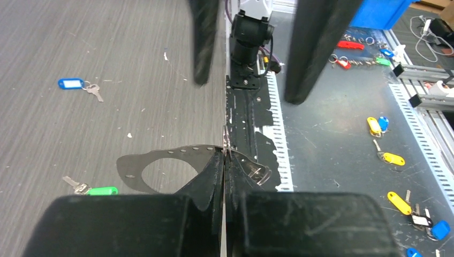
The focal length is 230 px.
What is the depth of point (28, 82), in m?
0.476
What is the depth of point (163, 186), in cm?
40.8
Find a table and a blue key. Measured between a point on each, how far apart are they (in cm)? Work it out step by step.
Table: pixel (107, 43), depth ≈ 56.8 cm
Blue key: pixel (71, 83), depth ≈ 47.9 cm
Difference in the image plane ≈ 12.2 cm
Depth difference = 56.8 − 47.9 = 8.9 cm
Straight-line distance = √(difference in the image plane² + depth difference²) = √(12.2² + 8.9²) = 15.1 cm
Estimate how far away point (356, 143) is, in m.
0.520
